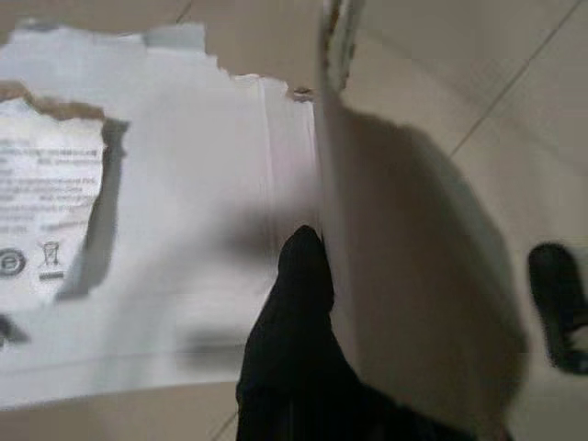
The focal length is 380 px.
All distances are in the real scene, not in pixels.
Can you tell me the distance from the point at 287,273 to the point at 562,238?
0.60m

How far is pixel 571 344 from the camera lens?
1.718 ft

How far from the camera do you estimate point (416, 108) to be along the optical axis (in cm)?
57.4

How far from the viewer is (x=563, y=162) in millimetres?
541

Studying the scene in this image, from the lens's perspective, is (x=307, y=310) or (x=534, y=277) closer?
(x=307, y=310)

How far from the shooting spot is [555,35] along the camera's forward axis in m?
0.55

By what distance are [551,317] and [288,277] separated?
23.02 inches

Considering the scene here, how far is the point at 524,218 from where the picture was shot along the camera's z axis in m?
0.55

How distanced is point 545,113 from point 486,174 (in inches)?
5.03

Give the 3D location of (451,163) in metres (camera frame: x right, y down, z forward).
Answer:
(0.231, -0.094, 0.555)

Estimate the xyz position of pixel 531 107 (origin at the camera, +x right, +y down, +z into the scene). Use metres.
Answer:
(0.350, -0.177, 0.551)

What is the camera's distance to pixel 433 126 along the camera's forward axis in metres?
0.57

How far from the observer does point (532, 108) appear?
551 millimetres

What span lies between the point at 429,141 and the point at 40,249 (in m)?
0.53

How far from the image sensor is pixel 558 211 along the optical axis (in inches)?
21.33

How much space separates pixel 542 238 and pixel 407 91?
0.30 m

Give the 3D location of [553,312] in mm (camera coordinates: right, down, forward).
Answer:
(361, 124, 521)

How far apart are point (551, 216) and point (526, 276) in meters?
0.10

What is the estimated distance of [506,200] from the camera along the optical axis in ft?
1.79
